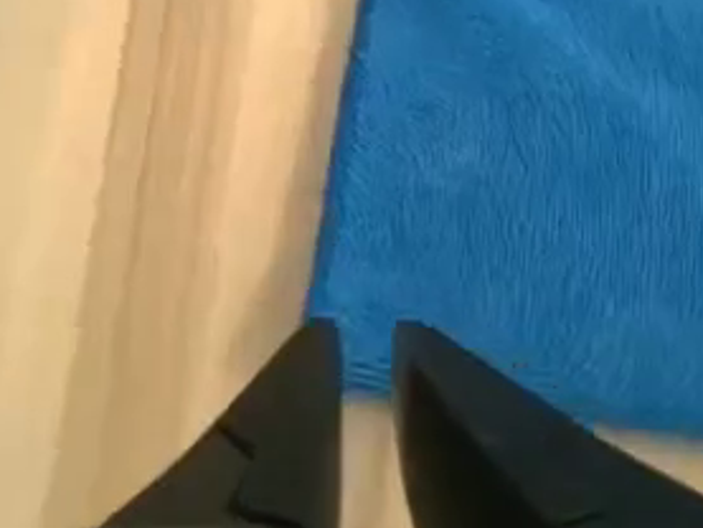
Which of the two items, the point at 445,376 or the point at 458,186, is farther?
the point at 458,186

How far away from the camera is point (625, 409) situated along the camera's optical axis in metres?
0.170

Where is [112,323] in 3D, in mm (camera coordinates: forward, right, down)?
(179, -52, 13)

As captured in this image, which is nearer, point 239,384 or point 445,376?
point 445,376

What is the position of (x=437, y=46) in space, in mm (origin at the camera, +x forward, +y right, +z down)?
(198, 20, -52)

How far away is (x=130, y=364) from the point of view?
17.6 centimetres

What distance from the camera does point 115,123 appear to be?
0.636 feet

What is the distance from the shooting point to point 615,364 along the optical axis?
0.173 metres

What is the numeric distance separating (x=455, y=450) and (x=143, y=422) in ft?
0.348

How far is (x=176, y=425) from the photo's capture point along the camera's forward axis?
0.172 m

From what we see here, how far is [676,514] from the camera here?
2.49 inches

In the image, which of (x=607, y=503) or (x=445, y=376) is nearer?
(x=607, y=503)

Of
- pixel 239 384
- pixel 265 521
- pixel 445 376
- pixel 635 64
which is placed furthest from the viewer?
pixel 635 64

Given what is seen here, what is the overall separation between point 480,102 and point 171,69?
0.075m

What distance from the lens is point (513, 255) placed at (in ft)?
0.594

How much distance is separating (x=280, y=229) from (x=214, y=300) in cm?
2.1

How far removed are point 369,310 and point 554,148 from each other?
0.185 feet

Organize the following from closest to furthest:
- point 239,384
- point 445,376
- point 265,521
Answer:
point 265,521, point 445,376, point 239,384

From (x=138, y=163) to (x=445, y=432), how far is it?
0.420ft

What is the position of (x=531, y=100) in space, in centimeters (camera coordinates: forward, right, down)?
(19.2, 4.1, -3.8)

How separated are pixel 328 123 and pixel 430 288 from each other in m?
0.046

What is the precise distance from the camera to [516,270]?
0.180 m

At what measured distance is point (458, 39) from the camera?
19.8 cm
